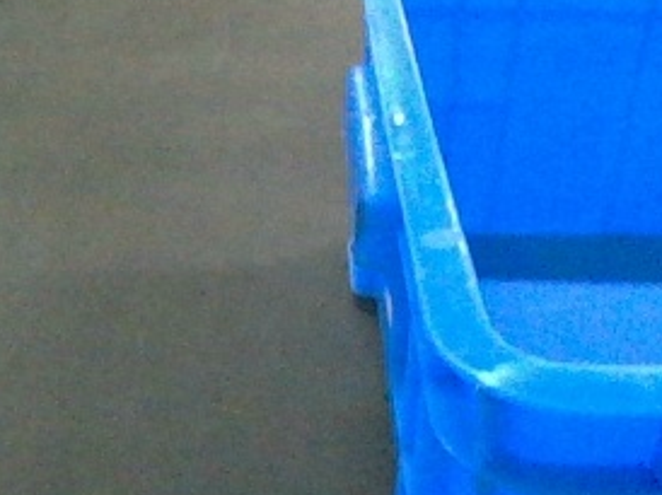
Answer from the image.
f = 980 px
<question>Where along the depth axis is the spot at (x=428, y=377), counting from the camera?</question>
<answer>22.2 centimeters</answer>
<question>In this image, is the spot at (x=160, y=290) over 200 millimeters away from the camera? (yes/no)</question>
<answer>yes</answer>
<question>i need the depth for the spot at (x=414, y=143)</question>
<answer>29.6 centimeters</answer>
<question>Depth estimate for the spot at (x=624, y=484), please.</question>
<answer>21.9 centimeters</answer>
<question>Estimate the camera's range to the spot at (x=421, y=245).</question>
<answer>24.8 centimeters</answer>
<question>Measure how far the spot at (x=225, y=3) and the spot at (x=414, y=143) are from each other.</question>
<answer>70.6 centimeters</answer>
